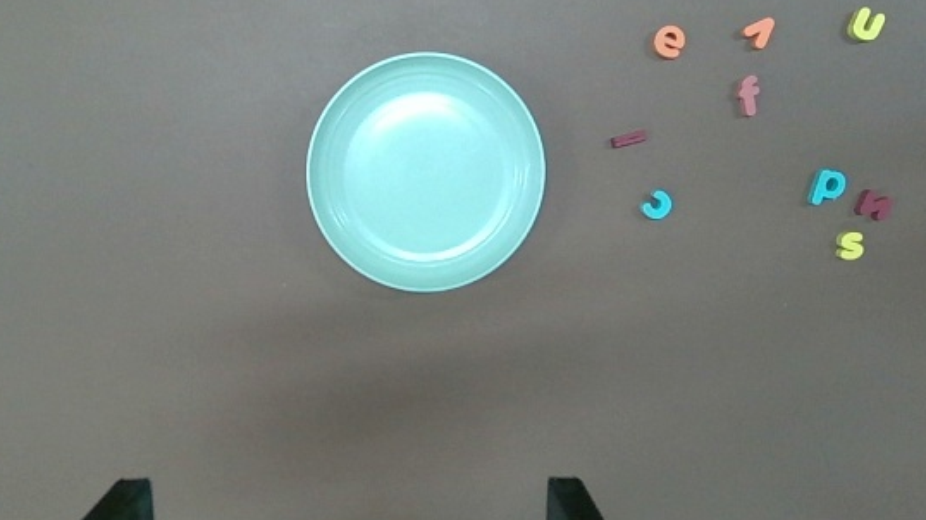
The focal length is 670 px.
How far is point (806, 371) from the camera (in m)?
0.60
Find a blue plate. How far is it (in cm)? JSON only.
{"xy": [425, 173], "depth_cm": 57.2}
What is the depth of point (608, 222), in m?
0.58
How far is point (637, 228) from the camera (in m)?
0.58
